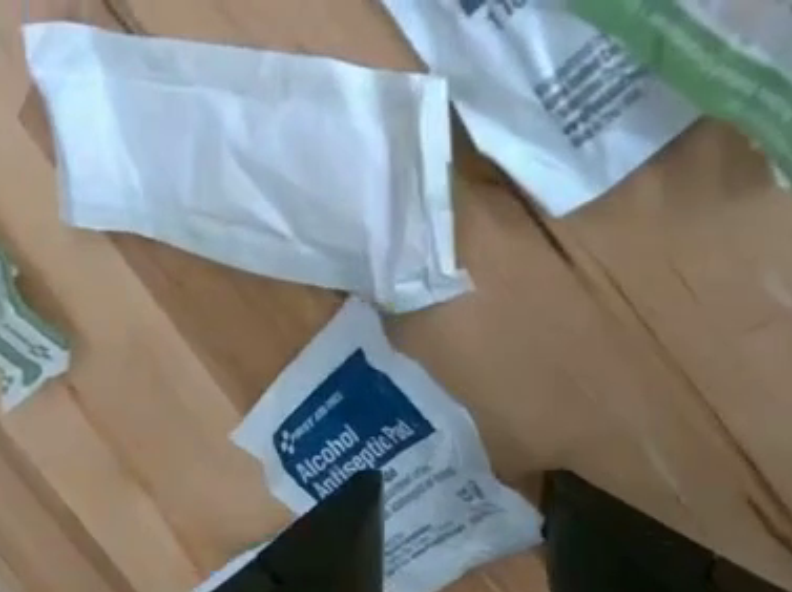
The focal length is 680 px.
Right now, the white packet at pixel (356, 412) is 3cm from the gripper tips.
